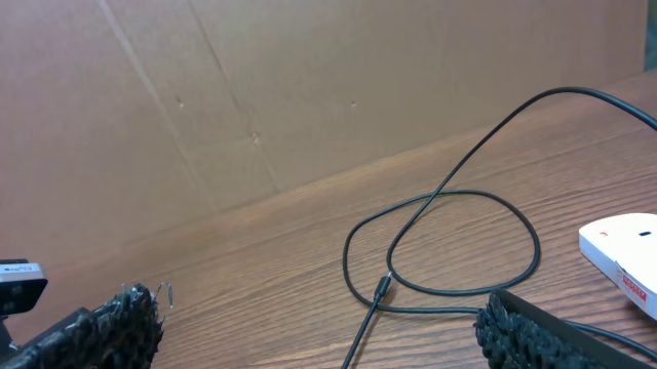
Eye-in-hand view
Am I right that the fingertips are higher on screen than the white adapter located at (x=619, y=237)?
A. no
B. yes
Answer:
A
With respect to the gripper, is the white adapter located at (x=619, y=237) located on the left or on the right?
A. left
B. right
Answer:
B
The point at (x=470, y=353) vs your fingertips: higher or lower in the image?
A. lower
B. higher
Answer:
A
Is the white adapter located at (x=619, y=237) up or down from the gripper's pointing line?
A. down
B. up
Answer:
A
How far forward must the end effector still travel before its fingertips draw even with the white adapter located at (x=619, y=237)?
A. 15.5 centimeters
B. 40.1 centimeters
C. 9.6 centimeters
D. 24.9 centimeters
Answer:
A
